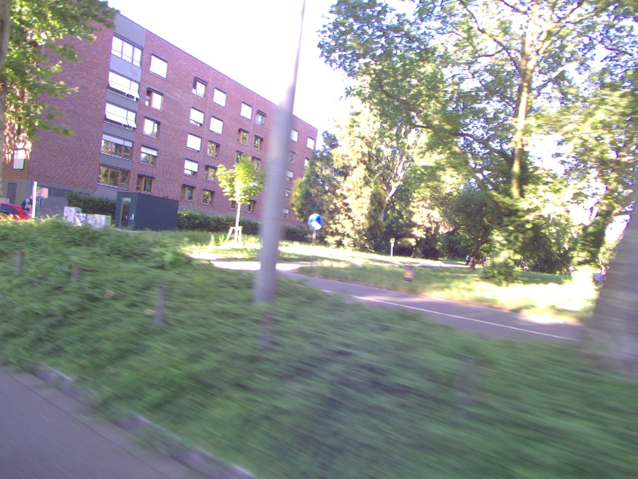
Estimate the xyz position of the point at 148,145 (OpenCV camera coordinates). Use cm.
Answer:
(-1877, -993, 4417)

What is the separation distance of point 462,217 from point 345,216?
11102 mm

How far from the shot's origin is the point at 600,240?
23.8 m

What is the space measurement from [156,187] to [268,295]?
44467 millimetres

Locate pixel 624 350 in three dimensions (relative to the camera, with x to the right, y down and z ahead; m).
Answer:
(2.43, 0.85, 3.06)

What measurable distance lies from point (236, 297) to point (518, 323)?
6986 mm

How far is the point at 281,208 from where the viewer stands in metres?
4.99

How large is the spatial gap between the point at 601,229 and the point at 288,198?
2557cm

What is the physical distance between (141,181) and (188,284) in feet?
141

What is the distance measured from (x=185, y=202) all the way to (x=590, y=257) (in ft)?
137

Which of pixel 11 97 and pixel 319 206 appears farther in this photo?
pixel 319 206

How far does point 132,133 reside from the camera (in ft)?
139

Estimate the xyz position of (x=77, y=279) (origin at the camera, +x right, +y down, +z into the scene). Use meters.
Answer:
(-2.94, 0.47, 4.85)

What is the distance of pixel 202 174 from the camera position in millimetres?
50656

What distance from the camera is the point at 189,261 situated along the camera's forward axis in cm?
812

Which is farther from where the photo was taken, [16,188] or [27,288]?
[16,188]

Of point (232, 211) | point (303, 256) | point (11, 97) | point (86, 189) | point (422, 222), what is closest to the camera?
point (11, 97)

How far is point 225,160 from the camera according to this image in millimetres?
53731

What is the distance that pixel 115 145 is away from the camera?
44.6 metres

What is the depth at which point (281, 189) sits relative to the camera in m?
5.00

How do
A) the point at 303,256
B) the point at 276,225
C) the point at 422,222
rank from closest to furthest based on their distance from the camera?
1. the point at 276,225
2. the point at 303,256
3. the point at 422,222

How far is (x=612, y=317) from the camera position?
3.11m

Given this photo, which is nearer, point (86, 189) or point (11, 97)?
point (11, 97)
